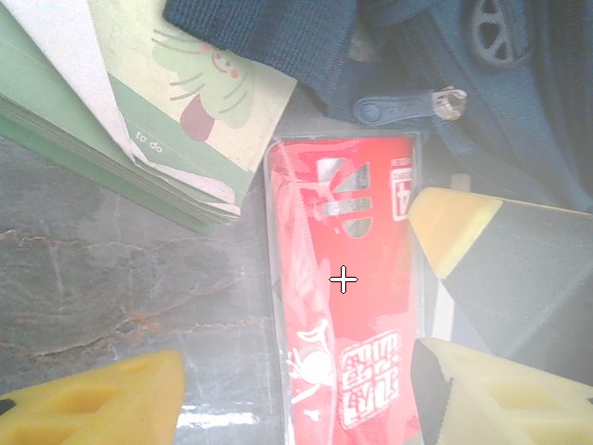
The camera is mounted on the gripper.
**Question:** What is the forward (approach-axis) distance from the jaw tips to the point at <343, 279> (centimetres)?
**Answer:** 5.3 cm

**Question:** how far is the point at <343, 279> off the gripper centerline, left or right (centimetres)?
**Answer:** Right 1.9 cm

